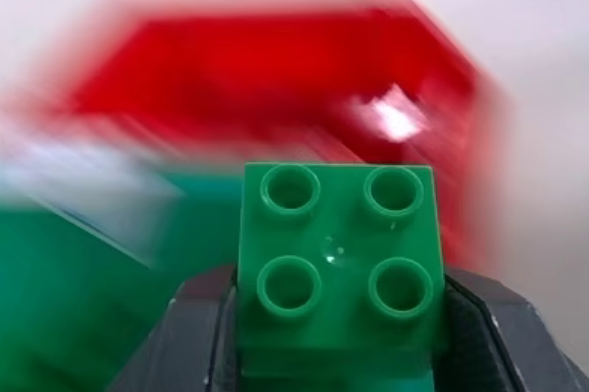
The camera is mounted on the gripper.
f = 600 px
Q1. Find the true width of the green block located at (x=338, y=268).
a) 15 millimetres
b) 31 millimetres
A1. b)

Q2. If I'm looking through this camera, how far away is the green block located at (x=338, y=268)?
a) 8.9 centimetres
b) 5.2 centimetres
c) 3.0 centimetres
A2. a)

